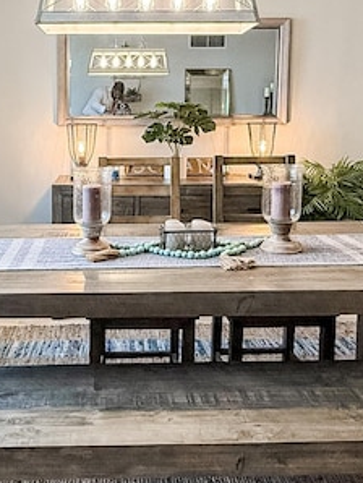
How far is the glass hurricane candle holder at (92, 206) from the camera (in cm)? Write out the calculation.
Edge pixels: (92, 167), (92, 253)
Actual span ≈ 28.4 cm
Span in pixels = 253 - 167 = 86 px
Focal length ≈ 630 px
Distance from the camera = focal length × actual span / span in pixels = 630 × 28.4 / 86 = 208.0 cm
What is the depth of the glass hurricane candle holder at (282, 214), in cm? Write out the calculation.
Edge pixels: (282, 164), (281, 254)
Actual span ≈ 30.7 cm
Span in pixels = √((282 - 281)² + (254 - 164)²) = 90 px
Distance from the camera = focal length × actual span / span in pixels = 630 × 30.7 / 90 = 214.9 cm
